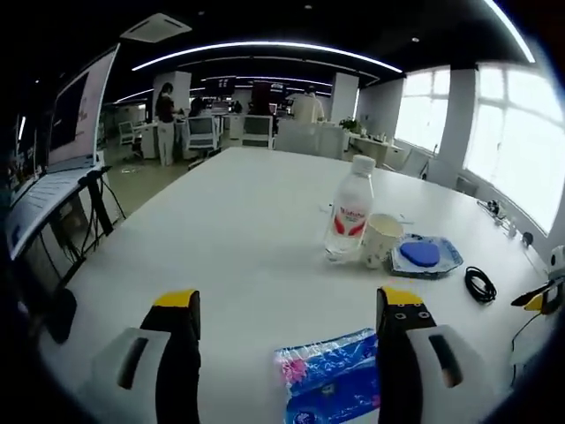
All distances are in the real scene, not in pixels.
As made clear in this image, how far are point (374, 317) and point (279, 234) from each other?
0.23 meters

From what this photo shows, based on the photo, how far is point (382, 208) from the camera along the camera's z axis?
20.26 inches

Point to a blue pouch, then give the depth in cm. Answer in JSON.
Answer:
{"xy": [422, 256], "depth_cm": 30.2}

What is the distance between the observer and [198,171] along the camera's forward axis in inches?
23.79

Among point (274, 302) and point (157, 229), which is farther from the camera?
point (157, 229)

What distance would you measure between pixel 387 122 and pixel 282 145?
438.6 cm

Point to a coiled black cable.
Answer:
(478, 284)

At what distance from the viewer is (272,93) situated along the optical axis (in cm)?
284.4

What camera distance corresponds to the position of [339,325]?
19.8 cm

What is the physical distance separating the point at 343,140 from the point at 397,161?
241.3 cm

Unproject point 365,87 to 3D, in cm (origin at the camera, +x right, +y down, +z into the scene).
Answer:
(269.7, -432.1, 517.8)

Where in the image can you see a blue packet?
(331, 384)

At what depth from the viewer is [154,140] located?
2958mm

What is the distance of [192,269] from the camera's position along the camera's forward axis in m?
0.25

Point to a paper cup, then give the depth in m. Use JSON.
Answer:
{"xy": [381, 240], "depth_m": 0.255}

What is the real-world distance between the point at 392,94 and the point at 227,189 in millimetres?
5258

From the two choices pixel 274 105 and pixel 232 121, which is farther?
pixel 232 121

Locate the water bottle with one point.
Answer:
[349, 212]

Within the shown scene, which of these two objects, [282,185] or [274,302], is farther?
[282,185]

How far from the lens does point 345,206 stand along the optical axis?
0.25 meters

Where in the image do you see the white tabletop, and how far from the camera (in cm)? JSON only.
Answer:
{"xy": [238, 238], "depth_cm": 32.8}

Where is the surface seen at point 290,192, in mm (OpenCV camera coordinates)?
(5, -50, 529)

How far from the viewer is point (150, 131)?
2.84m
